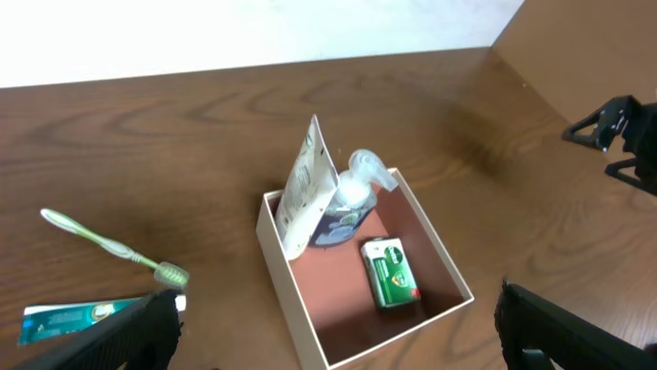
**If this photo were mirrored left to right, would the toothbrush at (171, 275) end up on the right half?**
Yes

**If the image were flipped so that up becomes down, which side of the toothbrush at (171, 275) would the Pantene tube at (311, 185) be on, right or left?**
Right

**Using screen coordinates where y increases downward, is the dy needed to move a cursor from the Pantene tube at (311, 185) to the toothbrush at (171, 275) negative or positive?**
Positive

